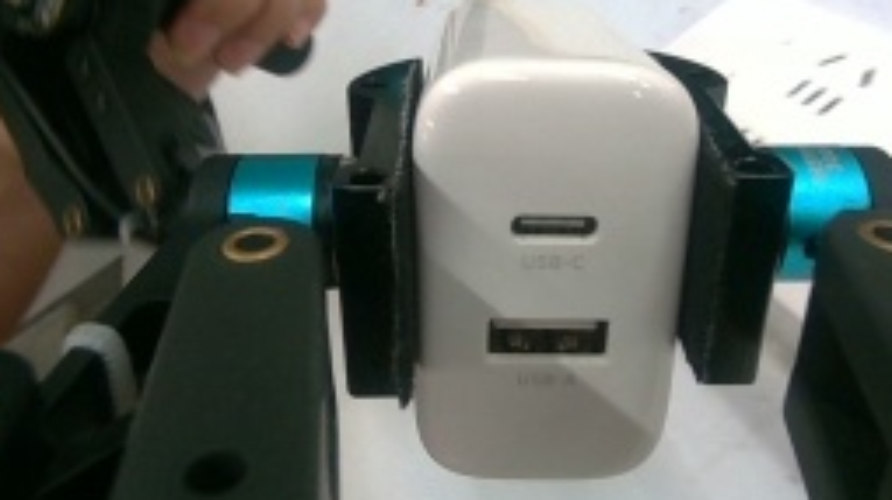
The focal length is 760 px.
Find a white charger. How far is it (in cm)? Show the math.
Location: (557, 127)
Edges: (421, 239), (683, 239)
Size in the image = 683 - 421 = 262 px
Physical size ≈ 3.2 cm
Depth = focal length · physical size / size in the image = 760 · 3.2 / 262 = 9.3 cm
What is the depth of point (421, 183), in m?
0.092
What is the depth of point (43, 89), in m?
0.194
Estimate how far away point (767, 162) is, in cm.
8.7
